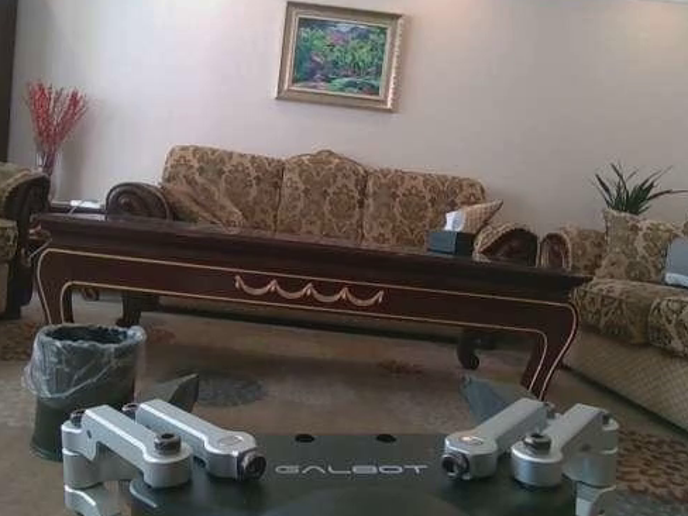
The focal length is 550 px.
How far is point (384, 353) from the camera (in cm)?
249.2
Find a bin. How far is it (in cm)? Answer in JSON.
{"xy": [81, 374], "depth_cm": 115.9}
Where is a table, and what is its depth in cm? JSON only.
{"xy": [285, 265], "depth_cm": 163.9}
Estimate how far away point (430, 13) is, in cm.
360.8
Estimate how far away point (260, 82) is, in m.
3.636
